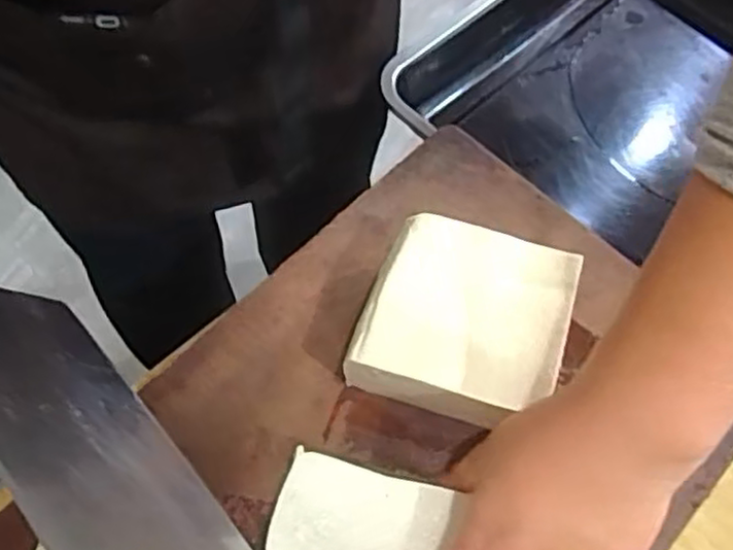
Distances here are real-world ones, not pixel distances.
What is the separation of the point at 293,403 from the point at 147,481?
139 mm

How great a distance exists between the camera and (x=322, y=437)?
1.493ft

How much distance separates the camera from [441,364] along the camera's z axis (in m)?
0.41

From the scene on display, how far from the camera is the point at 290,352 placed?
0.48m

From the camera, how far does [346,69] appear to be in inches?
24.45

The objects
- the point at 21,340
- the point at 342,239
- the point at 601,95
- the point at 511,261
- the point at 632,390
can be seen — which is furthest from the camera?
the point at 601,95

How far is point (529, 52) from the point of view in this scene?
749 mm

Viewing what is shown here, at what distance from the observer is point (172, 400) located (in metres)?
0.46

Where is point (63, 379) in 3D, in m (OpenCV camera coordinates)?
(-0.149, 0.051, 0.362)

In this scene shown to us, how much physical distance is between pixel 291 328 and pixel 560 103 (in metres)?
0.39

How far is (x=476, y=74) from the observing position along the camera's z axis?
2.371 ft

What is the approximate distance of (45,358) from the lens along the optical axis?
0.37m

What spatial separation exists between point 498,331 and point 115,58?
0.30 metres

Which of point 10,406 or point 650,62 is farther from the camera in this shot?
point 650,62

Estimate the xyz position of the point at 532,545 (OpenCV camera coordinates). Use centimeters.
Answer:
(7.7, 12.6, 33.4)

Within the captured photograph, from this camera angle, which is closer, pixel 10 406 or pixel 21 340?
pixel 10 406

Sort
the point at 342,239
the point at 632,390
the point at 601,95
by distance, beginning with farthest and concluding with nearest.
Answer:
the point at 601,95 > the point at 342,239 > the point at 632,390

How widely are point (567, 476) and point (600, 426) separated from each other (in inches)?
1.14

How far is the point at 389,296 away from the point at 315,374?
0.270 ft

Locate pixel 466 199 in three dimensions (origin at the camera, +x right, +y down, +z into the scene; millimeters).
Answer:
(73, -55, 532)

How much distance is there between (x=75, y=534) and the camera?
0.899 feet

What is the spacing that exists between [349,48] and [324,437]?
325 mm

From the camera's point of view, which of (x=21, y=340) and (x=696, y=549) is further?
(x=696, y=549)
